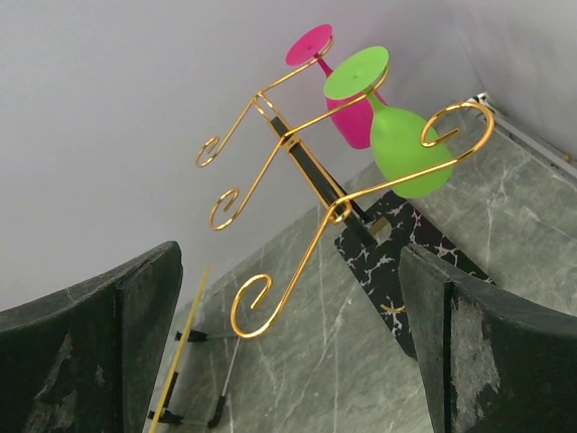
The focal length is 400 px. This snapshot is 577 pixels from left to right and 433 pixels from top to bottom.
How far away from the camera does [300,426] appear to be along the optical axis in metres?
0.550

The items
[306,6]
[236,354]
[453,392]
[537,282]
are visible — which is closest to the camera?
[453,392]

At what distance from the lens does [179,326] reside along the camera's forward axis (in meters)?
0.881

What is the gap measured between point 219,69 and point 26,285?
1.900 ft

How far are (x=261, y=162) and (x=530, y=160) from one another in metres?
0.434

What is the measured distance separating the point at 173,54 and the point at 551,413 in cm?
63.0

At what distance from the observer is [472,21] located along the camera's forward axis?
1.778 feet

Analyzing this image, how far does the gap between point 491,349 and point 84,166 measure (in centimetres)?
71.6

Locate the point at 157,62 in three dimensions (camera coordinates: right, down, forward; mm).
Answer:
(-196, -230, 592)

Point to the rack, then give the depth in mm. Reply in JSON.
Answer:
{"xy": [308, 165], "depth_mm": 379}

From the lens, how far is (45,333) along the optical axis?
7.4cm

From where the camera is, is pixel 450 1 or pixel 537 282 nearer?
pixel 537 282

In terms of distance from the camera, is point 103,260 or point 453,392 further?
point 103,260

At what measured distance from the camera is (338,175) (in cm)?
77.4

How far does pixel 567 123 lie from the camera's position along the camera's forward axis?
1.609ft

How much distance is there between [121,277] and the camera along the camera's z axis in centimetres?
10.8

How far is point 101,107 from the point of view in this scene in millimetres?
617

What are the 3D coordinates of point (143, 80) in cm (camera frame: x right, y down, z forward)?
(-22.0, -20.8, 60.3)
